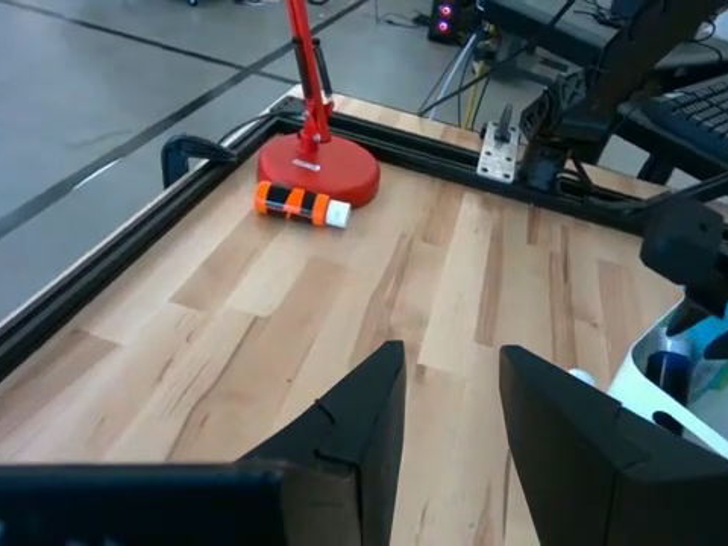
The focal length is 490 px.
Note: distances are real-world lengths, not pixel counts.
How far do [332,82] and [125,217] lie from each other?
5.463 ft

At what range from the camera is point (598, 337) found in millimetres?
468

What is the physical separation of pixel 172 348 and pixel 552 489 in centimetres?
36.8

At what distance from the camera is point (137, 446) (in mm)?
334

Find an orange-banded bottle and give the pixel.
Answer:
(301, 205)

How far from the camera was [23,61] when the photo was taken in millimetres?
2571

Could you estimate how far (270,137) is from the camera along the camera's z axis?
26.34 inches

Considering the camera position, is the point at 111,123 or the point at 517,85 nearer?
the point at 111,123

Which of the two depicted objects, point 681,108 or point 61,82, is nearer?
point 681,108

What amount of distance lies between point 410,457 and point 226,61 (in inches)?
121.24

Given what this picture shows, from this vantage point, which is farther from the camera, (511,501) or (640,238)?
(640,238)

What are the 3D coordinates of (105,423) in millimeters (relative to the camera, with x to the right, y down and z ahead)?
(-172, 101, 344)

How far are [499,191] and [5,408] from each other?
1.810ft

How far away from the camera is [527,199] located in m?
0.639

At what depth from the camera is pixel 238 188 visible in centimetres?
57.2

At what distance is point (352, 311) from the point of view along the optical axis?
1.485 ft

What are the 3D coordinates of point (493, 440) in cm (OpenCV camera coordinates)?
(10.0, 12.9, 36.8)

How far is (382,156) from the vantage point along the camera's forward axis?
669mm
